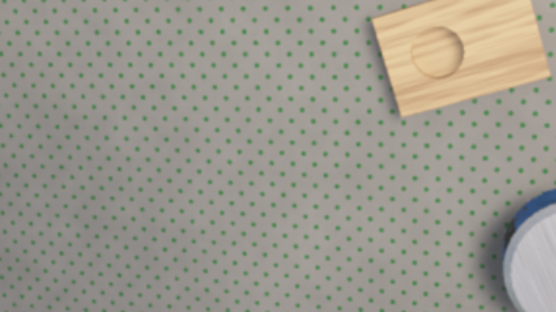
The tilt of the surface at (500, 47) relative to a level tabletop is 0 deg.
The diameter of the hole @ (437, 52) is 0.03 metres.
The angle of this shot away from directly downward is 21 deg.
